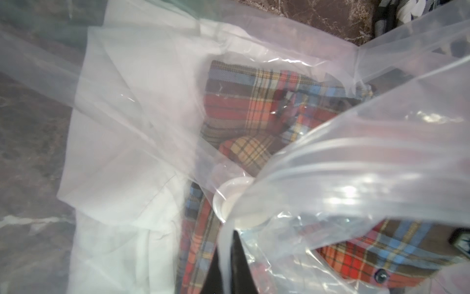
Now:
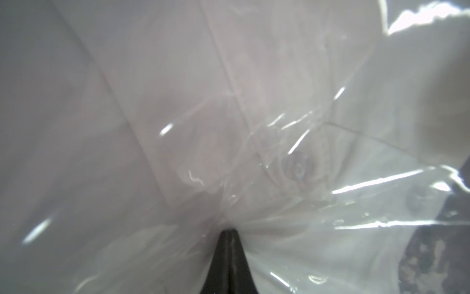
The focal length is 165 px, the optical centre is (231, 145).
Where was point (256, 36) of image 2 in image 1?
[140, 71]
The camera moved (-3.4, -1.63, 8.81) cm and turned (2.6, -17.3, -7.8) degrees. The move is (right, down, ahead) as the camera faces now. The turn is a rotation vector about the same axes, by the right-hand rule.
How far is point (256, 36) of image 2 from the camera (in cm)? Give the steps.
In image 1: (140, 71)
Lens distortion: small, but non-square pixels can throw off triangulation
Depth ≈ 6.8 cm
